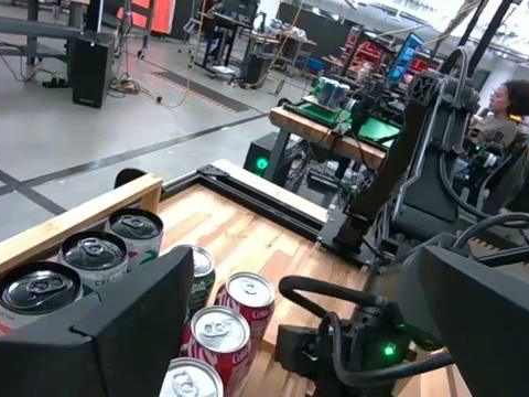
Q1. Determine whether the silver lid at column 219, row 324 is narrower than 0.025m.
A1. no

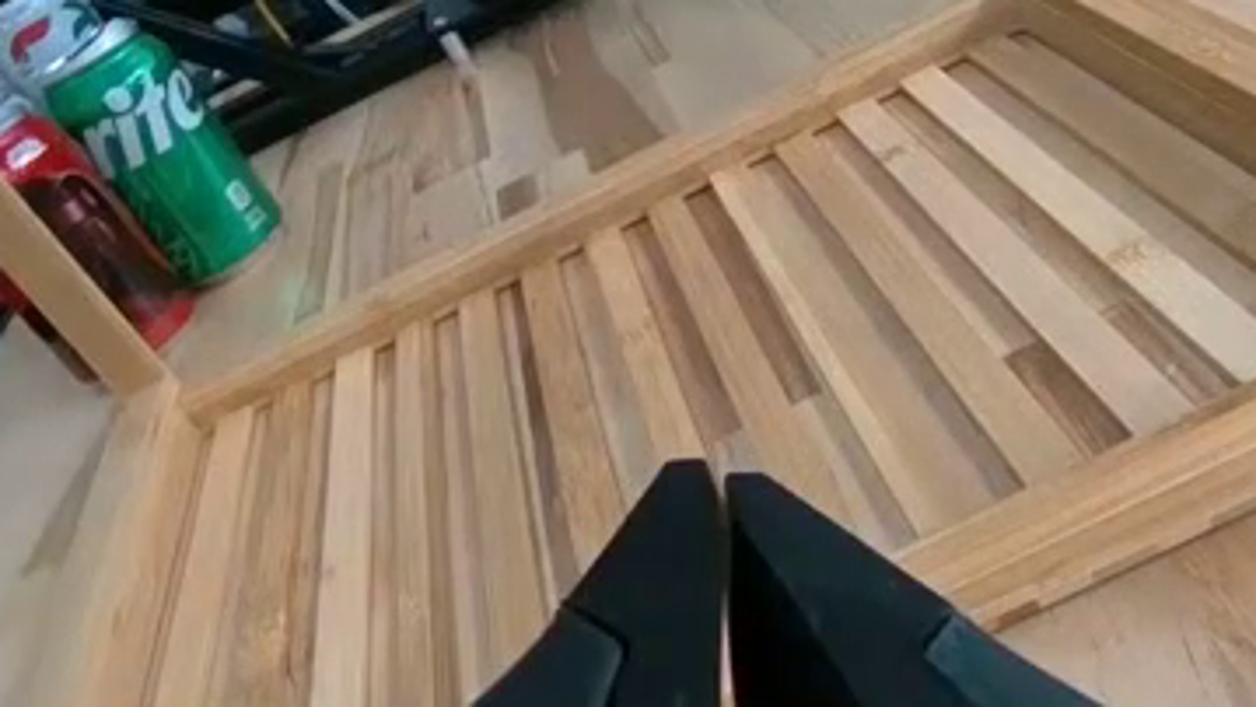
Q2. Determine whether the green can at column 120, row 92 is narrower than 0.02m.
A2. no

